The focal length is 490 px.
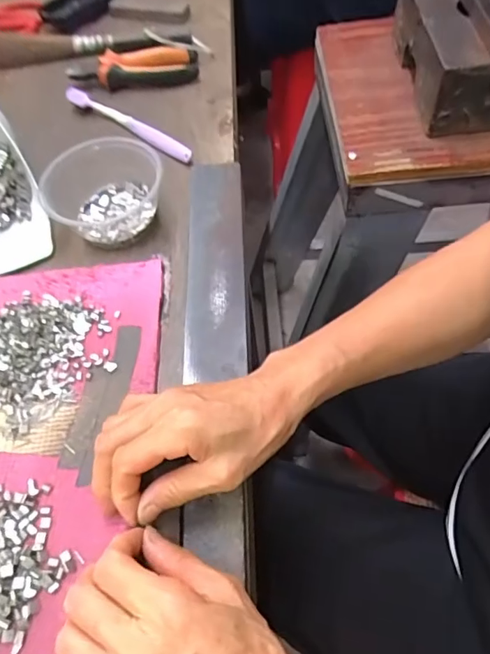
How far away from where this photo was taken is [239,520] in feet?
1.046

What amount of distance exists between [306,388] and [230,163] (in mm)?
284

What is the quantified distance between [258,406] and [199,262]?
17.5cm

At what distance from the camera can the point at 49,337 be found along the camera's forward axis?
0.383m

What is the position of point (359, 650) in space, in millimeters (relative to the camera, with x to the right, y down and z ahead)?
(96, 271, 408)

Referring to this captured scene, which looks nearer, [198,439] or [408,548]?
[198,439]

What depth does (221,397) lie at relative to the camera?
0.291 meters

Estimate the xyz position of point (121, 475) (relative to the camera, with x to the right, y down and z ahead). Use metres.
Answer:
(-0.071, 0.086, 0.281)

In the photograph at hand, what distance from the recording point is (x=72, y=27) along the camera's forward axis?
678mm

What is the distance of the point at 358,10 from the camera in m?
1.129

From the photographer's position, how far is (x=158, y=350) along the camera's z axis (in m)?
0.381

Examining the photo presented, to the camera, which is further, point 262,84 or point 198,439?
point 262,84

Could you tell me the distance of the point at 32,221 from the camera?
464 millimetres

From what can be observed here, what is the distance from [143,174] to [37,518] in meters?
0.303

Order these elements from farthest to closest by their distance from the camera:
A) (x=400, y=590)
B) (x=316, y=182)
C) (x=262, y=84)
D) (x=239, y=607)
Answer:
(x=262, y=84)
(x=316, y=182)
(x=400, y=590)
(x=239, y=607)

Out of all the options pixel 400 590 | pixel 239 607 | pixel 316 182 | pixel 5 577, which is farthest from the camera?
pixel 316 182

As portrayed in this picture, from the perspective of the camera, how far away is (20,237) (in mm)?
458

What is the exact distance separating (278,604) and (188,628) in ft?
0.746

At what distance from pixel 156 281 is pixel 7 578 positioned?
23.5 cm

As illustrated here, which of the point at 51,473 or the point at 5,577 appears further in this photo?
the point at 51,473

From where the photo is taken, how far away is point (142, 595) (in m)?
0.236

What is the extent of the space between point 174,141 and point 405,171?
9.80 inches

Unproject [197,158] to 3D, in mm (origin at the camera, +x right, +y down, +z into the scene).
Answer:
(-48, -170, 494)
